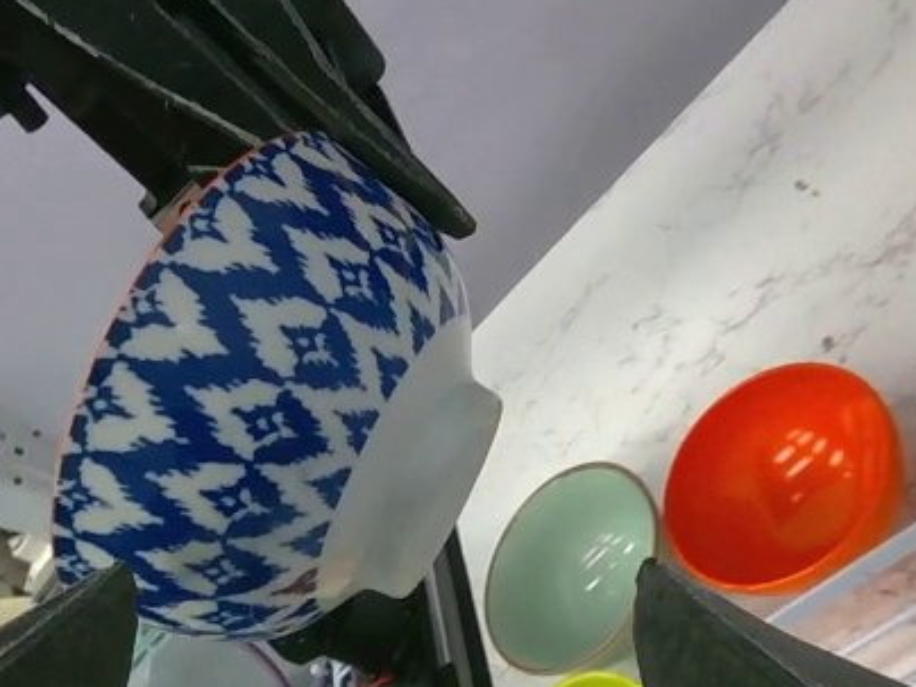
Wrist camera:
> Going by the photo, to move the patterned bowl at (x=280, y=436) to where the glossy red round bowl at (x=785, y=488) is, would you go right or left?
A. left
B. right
B.
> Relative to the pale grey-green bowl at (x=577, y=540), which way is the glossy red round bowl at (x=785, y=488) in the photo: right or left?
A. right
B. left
A.
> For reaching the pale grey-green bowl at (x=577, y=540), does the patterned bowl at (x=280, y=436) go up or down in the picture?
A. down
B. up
A.
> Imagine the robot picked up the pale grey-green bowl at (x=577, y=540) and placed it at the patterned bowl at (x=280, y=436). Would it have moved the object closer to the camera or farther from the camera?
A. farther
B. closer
B.
